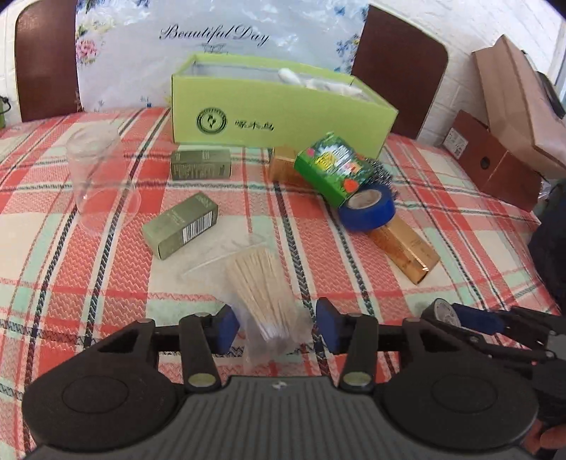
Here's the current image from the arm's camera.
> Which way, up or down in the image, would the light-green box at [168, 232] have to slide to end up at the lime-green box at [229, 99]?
up
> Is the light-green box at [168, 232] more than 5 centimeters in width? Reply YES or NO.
NO
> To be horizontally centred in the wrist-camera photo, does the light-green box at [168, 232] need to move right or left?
right
